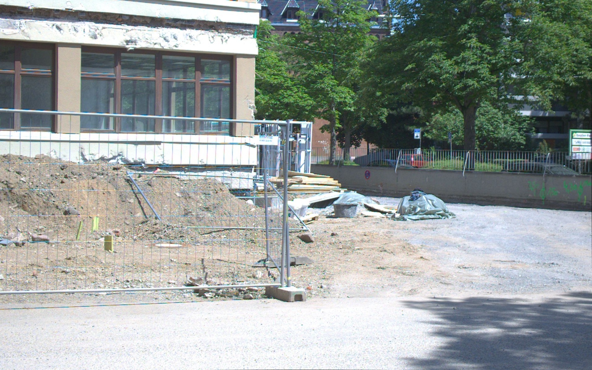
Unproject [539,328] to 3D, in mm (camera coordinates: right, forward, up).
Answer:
(2383, 10264, -1417)

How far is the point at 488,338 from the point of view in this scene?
31.4ft

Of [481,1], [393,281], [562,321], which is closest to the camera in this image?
[562,321]

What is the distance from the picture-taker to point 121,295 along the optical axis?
38.9 feet

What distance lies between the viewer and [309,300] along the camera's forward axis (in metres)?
11.7

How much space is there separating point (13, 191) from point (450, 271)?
836cm

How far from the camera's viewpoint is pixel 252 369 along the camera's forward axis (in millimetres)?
8005

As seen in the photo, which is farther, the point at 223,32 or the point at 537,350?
the point at 223,32

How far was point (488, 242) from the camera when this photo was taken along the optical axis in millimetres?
20927

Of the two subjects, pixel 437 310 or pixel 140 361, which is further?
pixel 437 310

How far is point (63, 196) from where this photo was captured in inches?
778

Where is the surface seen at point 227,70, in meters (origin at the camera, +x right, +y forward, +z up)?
(-2.09, 33.37, 3.46)

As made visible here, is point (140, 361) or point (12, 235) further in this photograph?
point (12, 235)

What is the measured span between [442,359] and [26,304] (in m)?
4.66

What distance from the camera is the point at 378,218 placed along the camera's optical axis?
88.6ft

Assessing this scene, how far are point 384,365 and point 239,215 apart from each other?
1281cm

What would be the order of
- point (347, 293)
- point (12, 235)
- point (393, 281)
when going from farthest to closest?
point (12, 235) → point (393, 281) → point (347, 293)

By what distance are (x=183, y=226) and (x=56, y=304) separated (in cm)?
770

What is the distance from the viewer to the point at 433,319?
1071 cm

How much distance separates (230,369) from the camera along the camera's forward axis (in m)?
7.97

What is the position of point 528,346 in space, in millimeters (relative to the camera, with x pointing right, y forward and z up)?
(2051, 9220, -1434)

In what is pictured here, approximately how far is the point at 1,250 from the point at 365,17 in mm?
38317

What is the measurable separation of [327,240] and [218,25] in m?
14.5
